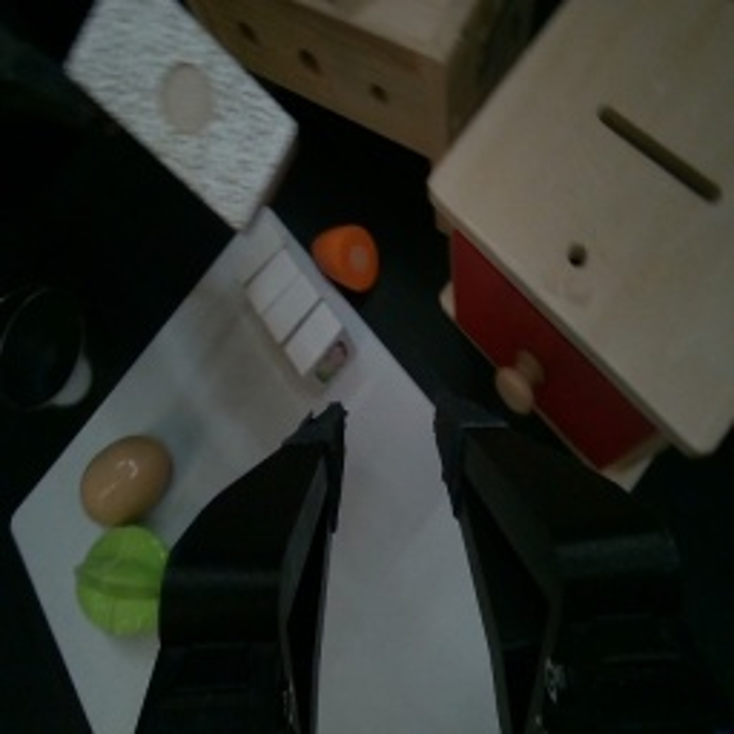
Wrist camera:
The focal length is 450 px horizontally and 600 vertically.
How far from the point at (x=483, y=683) is the board at (x=219, y=431)?

Somewhere around 8.6 in.

i need the depth for the board at (x=219, y=431)

13.2 in from the camera.

How far does the point at (x=187, y=465) lie from the point of view of this shot?

I'd estimate 13.1 in.

